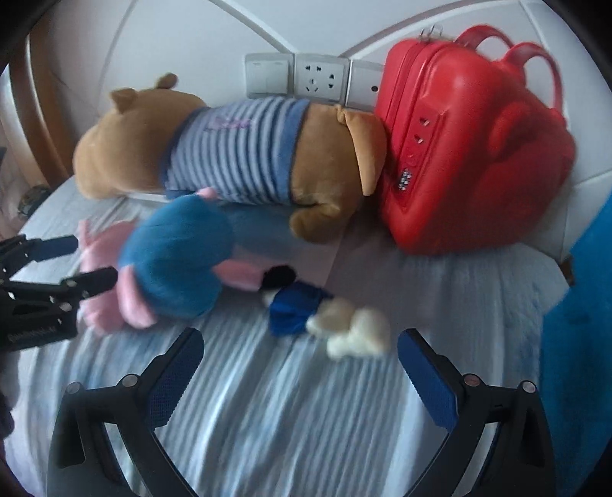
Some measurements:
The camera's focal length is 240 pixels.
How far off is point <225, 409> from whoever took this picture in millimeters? 164
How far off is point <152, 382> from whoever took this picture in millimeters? 64
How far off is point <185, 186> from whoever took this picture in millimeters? 229
